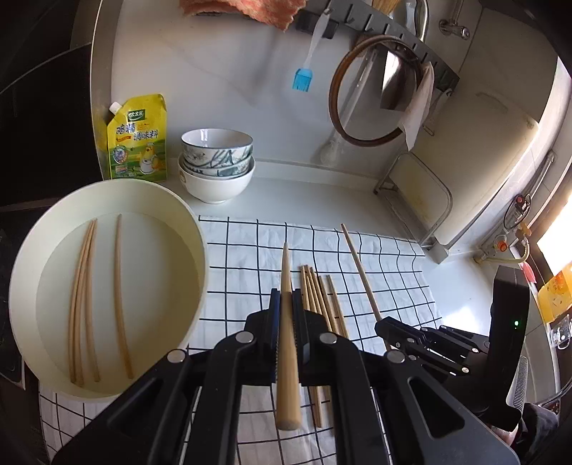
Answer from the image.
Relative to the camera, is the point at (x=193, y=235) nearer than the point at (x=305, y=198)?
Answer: Yes
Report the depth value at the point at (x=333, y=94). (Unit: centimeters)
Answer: 29 cm
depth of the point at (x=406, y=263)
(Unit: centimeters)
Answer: 41 cm
